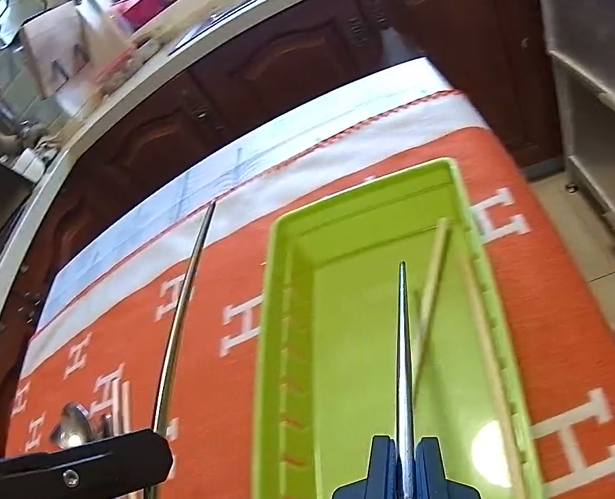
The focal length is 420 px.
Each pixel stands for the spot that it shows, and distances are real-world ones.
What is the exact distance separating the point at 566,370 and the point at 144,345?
0.338 meters

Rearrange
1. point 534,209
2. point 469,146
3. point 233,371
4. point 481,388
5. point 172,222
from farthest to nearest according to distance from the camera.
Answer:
point 172,222, point 469,146, point 233,371, point 534,209, point 481,388

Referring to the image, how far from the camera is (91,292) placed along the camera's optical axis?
511 mm

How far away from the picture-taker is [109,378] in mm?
365

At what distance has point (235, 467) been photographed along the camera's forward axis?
230mm

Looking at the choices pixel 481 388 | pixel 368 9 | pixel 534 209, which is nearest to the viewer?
pixel 481 388

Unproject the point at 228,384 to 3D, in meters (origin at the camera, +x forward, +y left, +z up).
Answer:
(0.276, 0.057, -0.089)

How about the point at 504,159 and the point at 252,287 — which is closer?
the point at 504,159

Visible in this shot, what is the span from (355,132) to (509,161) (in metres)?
0.164

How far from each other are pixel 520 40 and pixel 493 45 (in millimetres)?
71

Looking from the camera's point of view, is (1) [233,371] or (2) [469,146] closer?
(1) [233,371]

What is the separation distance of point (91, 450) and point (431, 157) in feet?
0.997

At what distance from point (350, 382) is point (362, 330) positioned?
0.111 feet

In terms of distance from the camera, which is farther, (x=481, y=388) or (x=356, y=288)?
(x=356, y=288)

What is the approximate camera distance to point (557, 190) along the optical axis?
1.036 m

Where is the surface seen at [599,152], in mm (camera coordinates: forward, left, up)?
(792, -647, 267)

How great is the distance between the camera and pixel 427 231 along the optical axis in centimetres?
27.1

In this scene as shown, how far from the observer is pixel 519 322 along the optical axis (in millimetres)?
199

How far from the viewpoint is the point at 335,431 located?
21.3cm

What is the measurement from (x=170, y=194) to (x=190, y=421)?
36.4cm

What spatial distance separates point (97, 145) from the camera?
0.940 meters

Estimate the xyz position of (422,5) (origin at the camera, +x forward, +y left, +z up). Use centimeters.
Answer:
(79.7, -21.2, 55.7)

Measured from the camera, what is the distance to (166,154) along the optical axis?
0.984 meters
